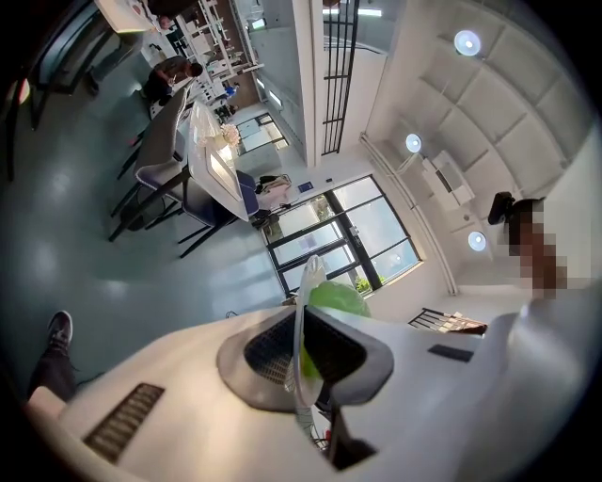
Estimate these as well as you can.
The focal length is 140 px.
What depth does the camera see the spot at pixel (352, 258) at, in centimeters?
417.7 centimeters
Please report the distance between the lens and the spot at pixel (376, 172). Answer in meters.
4.552 meters
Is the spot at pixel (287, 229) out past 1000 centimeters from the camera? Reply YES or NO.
NO
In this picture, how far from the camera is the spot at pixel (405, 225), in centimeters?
416.0 centimeters
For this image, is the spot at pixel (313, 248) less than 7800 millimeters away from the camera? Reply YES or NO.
YES
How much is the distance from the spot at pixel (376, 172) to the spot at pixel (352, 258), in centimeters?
324.3 centimeters
